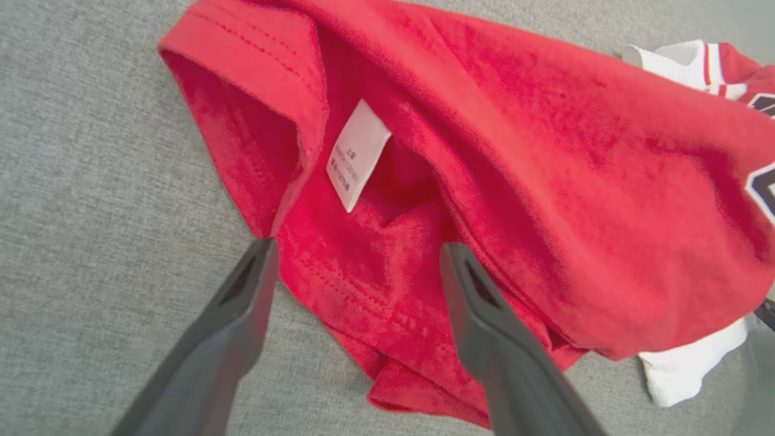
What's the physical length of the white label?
Roughly 2.8 cm

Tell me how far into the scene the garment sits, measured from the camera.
Roughly 11.7 cm

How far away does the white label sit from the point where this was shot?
Roughly 12.8 cm

